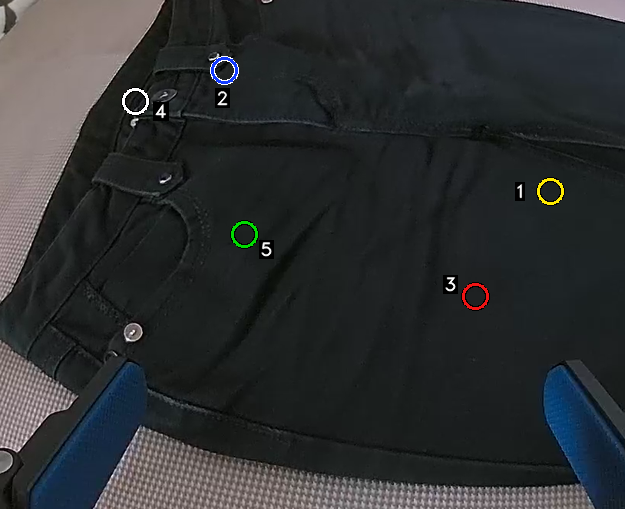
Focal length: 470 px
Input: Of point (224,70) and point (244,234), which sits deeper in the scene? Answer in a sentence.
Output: Point (224,70) sits farther back.
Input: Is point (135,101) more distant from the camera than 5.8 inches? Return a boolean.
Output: True
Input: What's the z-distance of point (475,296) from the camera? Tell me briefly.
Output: Depth: 8.9 inches.
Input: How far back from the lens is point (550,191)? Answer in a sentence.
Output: The depth is 10.0 inches.
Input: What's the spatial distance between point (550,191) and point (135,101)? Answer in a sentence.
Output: It's about 11.2 inches.
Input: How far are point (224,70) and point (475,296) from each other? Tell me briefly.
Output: Just about 8.8 inches.
